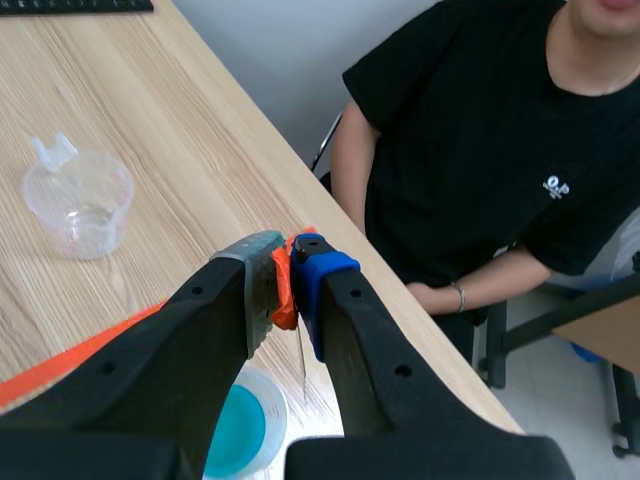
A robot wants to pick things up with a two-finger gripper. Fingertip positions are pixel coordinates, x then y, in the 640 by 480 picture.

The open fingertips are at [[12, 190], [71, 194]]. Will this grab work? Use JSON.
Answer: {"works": true}

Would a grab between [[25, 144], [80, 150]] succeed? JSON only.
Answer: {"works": false, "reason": "off_balance"}

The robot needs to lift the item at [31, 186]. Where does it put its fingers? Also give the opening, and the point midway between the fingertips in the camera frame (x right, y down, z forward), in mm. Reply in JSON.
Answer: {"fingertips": [[1, 212], [74, 209]], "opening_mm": 59, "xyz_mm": [-279, -26, 376]}

